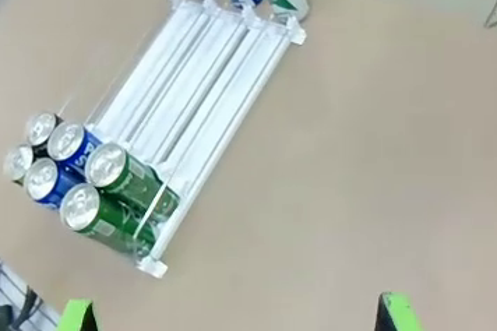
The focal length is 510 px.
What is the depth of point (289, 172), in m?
0.612
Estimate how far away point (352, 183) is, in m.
0.579
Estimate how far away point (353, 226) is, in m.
0.557
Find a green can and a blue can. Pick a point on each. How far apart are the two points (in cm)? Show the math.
Green can: pixel (113, 171), depth ~ 52.4 cm
Blue can: pixel (48, 183), depth ~ 54.8 cm
Offset in the image plane ~ 8.8 cm
Depth offset = 54.8 - 52.4 = 2.4 cm
Total distance = sqrt(offset in the image plane**2 + depth offset**2) = sqrt(8.8**2 + 2.4**2) = 9.1 cm
